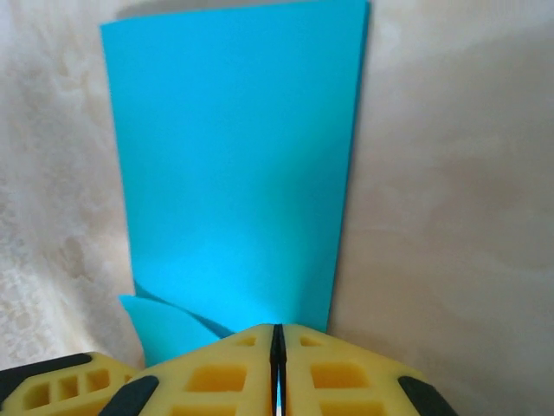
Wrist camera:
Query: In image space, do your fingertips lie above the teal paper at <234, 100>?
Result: no
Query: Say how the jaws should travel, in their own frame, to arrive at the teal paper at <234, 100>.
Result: left by 12 millimetres / up by 59 millimetres / forward by 28 millimetres
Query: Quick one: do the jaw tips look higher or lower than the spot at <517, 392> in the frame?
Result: higher
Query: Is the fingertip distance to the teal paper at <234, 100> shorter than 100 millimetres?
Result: yes
